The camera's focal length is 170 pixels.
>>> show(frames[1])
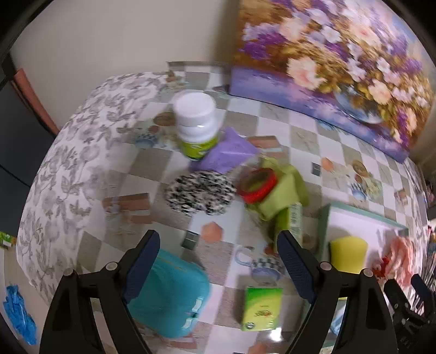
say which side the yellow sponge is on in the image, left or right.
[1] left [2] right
[2] right
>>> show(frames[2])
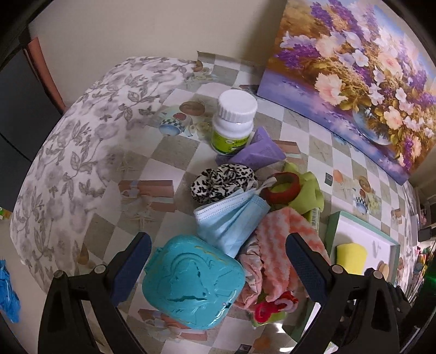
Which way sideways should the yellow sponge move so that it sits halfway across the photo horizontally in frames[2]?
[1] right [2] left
[2] left
